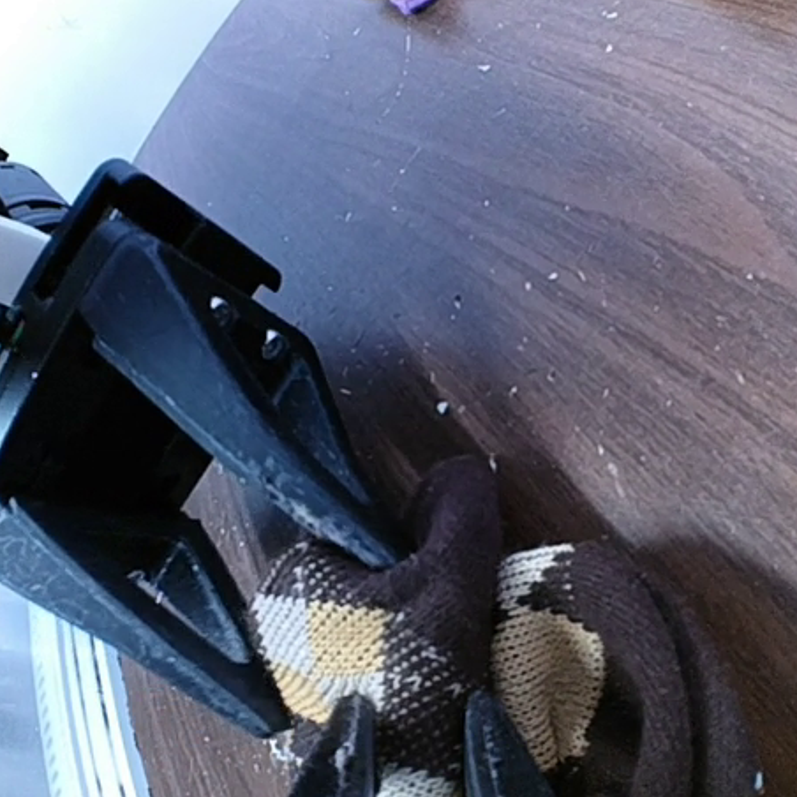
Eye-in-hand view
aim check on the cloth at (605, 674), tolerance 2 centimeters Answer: Nope.
